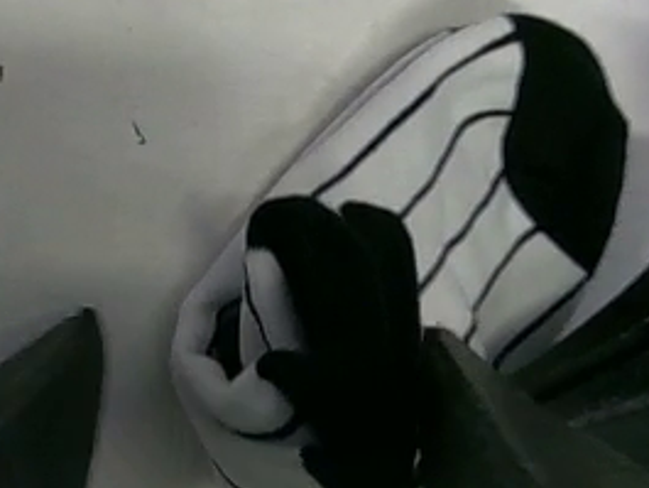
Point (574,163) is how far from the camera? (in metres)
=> approx. 0.210 metres
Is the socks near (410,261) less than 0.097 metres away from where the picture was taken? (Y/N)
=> N
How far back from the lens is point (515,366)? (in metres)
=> approx. 0.213 metres
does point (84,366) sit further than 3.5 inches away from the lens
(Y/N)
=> Y
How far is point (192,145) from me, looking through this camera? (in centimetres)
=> approx. 16.0 centimetres
